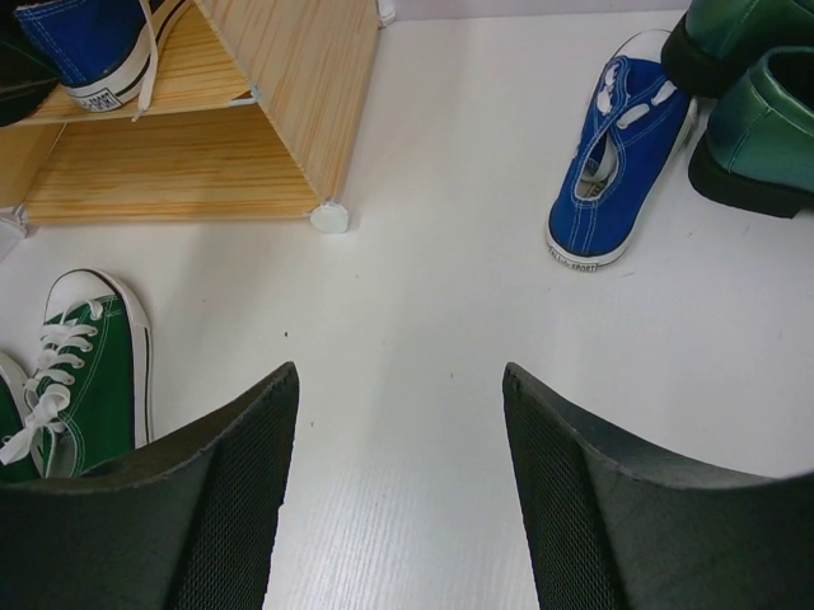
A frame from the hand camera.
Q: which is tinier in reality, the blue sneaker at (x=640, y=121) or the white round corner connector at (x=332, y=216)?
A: The white round corner connector.
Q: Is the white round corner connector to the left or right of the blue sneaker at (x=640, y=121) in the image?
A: Left.
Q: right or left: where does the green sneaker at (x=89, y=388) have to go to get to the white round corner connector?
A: Right.
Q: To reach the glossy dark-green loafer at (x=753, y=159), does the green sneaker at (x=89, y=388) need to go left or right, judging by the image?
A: Right.
